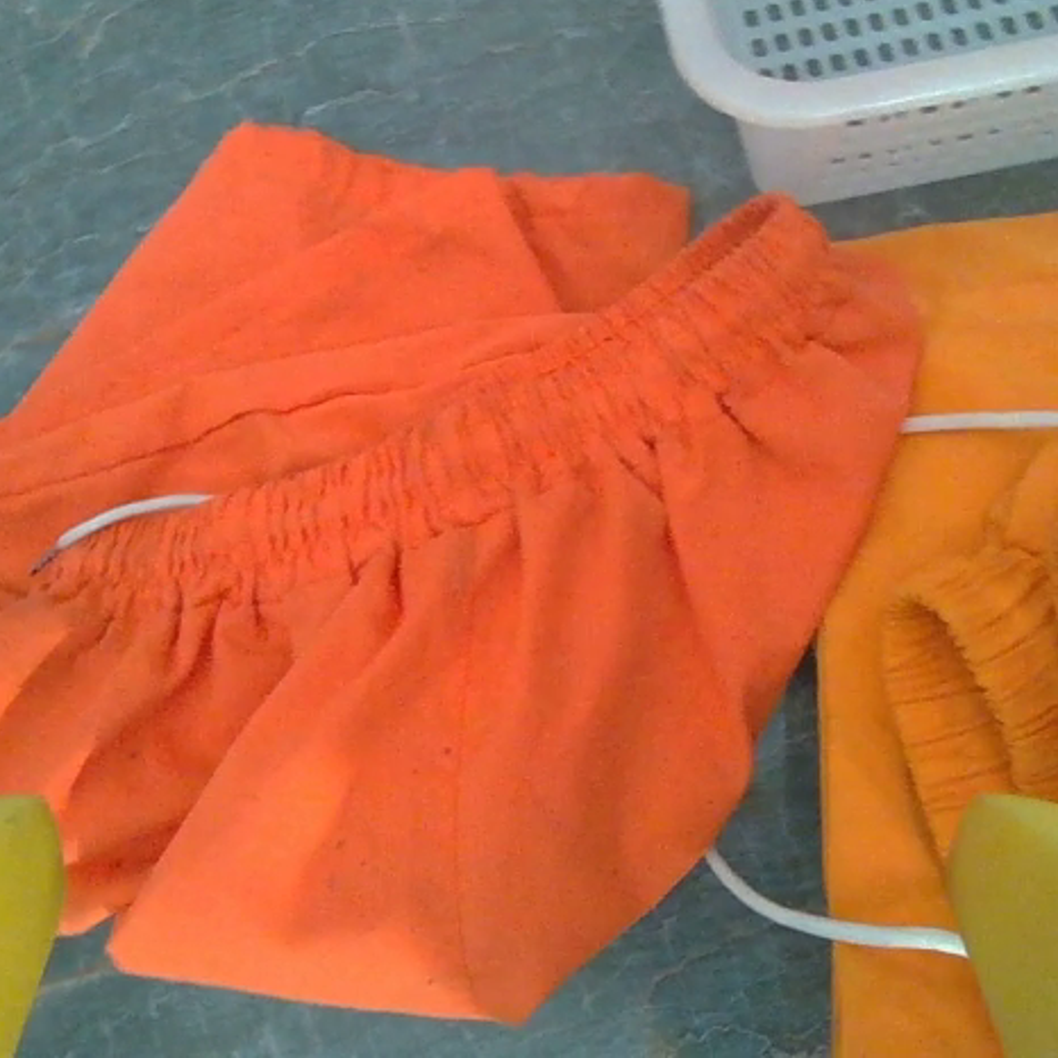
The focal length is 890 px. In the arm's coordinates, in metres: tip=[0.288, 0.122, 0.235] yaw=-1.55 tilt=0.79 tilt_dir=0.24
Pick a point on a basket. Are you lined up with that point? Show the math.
Basket: at (950, 82)
Where the gripper would land if lowered straight down: (633, 807)
Offset right in the picture ≈ 0.098 m
Offset up in the picture ≈ 0.184 m
Picture right, in the arm's axes = (cos(yaw), sin(yaw)) = (cos(-1.55), sin(-1.55)) = (0.021, -1.000)
Picture up, in the arm's axes = (-sin(yaw), cos(yaw)) = (1.000, 0.021)
Move = offset right · picture right + offset up · picture up = 0.098 · (0.021, -1.000) + 0.184 · (1.000, 0.021) = (0.186, -0.094) m
Goal = tip + move = (0.288, 0.122) + (0.186, -0.094) = (0.474, 0.028) m
Distance to move = √(0.186² + (-0.094)²) = 0.208 m
Lined up (within 0.02 m)? 0.208 ≥ 0.02, so no
